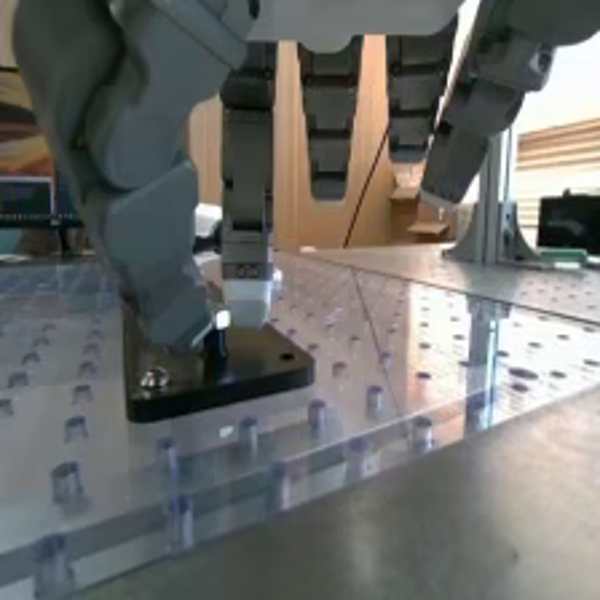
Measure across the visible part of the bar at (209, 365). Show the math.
Real size ≈ 7.0 cm
Endpoints: (124, 365), (312, 365)
Size in pixels = 312 − 124 = 188 px
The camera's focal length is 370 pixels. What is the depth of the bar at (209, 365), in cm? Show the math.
Depth = focal length × real size / size in pixels = 370 × 7.0 / 188 = 13.8 cm
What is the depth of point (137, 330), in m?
0.175
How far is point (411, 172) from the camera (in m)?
3.440
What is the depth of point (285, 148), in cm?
287.1
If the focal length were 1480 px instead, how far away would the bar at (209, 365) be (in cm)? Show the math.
Depth = focal length × real size / size in pixels = 1480 × 7.0 / 188 = 55.1 cm
